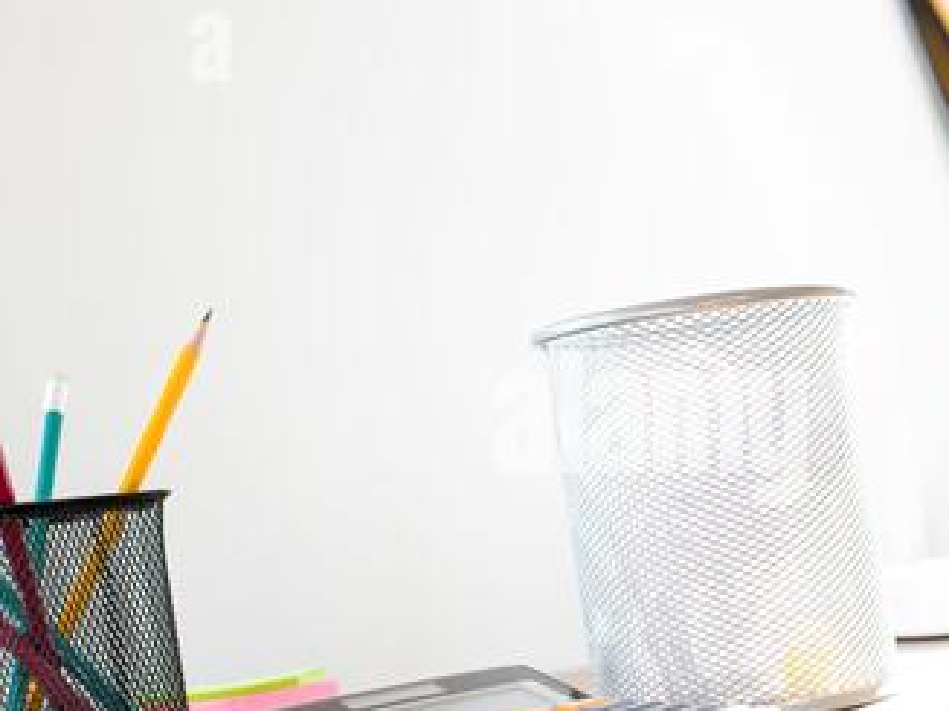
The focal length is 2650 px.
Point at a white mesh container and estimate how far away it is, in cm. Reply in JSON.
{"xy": [718, 500], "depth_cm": 95.9}
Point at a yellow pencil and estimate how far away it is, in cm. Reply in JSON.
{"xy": [126, 486], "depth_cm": 99.1}
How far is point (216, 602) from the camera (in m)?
1.19
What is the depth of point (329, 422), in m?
1.22
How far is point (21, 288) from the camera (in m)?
1.16
